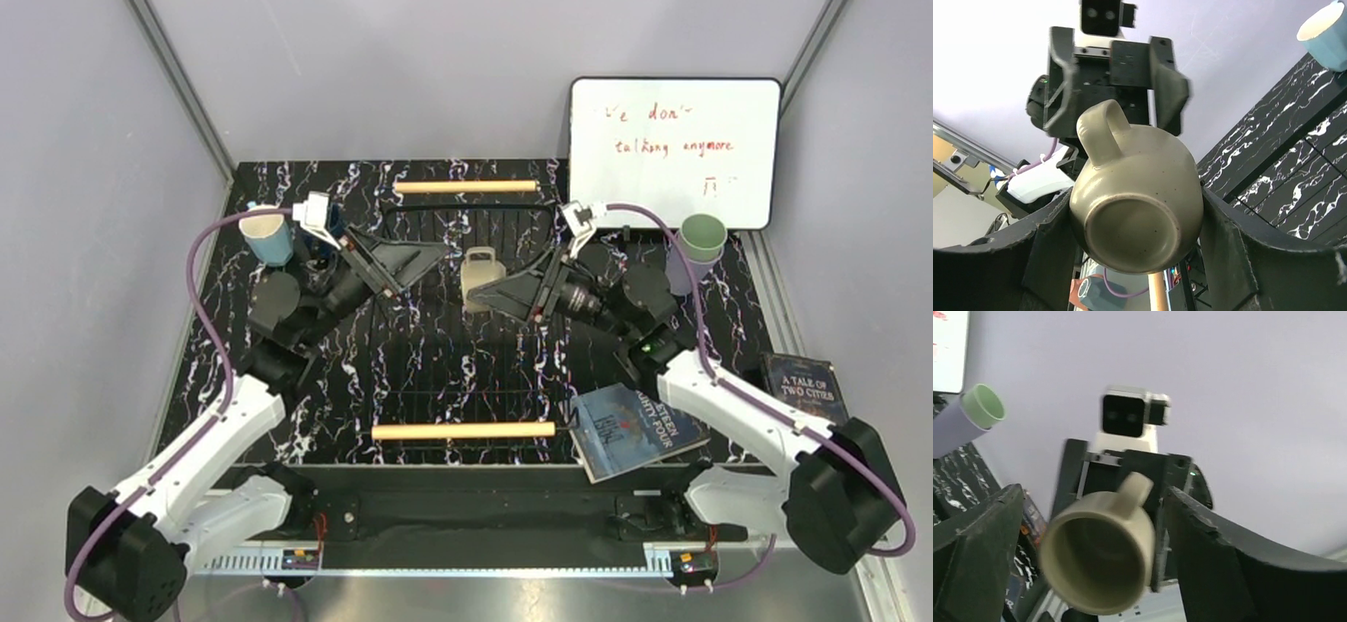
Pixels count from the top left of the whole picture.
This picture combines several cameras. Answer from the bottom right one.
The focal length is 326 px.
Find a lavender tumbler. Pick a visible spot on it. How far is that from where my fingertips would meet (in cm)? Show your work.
Where the fingertips would meet: pixel (1094, 494), depth ≈ 14.9 cm
Lavender tumbler: pixel (943, 431), depth ≈ 59.4 cm
Forward = object depth - fingertip depth = 59.4 - 14.9 = 44.5 cm
Right of the fingertips ≈ -28.3 cm
Down from the fingertips ≈ -5.6 cm
Distance = √(forward² + right² + down²) = √(44.5² + (-28.3)² + (-5.6)²) = 53.0 cm
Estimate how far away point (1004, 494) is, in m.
0.129
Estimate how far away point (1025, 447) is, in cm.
87.2
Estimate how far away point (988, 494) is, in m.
0.733
